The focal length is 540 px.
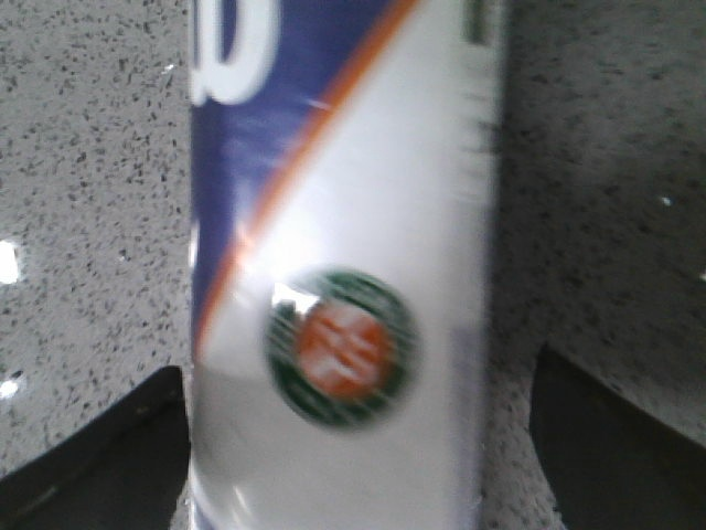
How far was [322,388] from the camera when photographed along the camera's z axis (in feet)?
0.35

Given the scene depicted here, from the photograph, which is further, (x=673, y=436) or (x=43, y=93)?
(x=43, y=93)

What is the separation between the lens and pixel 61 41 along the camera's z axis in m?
0.19

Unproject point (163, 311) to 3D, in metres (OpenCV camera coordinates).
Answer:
(-0.066, 0.021, 0.194)

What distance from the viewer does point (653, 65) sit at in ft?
0.50

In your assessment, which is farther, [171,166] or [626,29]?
[171,166]

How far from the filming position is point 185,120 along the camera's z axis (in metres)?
0.18

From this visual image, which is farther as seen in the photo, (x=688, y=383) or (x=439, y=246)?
(x=688, y=383)

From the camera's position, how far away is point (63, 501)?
0.07 m

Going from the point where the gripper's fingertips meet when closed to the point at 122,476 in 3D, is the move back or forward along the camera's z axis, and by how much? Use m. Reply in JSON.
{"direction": "back", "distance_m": 0.032}

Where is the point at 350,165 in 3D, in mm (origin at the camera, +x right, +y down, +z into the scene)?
(0, -16, 100)

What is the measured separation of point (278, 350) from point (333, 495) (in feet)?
0.10

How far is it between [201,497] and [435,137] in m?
0.09

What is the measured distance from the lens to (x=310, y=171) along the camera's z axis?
0.10m

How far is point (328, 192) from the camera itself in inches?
3.96

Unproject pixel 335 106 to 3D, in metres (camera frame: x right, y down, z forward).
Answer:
(-0.002, -0.026, 0.098)

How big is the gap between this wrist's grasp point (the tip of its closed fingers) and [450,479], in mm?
25

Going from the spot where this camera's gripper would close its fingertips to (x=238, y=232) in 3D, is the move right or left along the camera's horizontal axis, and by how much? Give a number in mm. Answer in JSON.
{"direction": "left", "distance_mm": 24}

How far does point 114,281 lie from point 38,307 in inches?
1.36

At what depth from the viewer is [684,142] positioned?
0.501ft

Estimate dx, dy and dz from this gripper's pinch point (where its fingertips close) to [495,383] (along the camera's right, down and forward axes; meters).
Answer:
(0.043, 0.009, 0.055)

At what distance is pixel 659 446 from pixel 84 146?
191mm

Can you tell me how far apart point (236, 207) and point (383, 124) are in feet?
0.10

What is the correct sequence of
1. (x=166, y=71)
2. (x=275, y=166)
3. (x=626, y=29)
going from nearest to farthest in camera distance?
1. (x=275, y=166)
2. (x=626, y=29)
3. (x=166, y=71)

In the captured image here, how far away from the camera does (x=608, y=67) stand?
15.5 cm

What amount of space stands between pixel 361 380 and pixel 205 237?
0.04 meters

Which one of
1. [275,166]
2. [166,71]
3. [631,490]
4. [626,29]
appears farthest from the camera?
[166,71]
